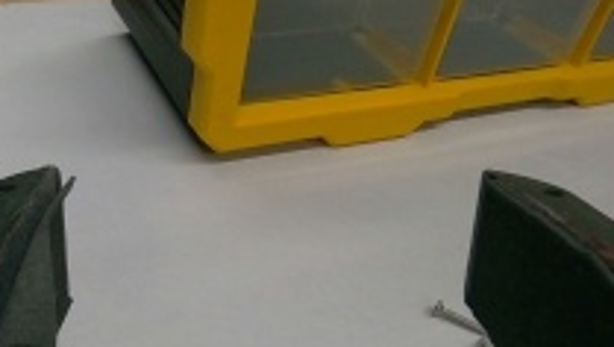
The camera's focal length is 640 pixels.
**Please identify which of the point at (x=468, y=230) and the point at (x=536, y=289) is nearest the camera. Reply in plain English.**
The point at (x=536, y=289) is closer to the camera.

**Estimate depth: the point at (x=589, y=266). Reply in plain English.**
That's 3 inches.

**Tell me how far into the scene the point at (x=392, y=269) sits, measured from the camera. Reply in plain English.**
The depth is 11 inches.

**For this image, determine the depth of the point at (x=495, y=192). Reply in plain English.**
Looks like 4 inches.

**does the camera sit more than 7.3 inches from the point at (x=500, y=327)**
nope

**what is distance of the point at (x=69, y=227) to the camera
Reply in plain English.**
It's about 10 inches away.

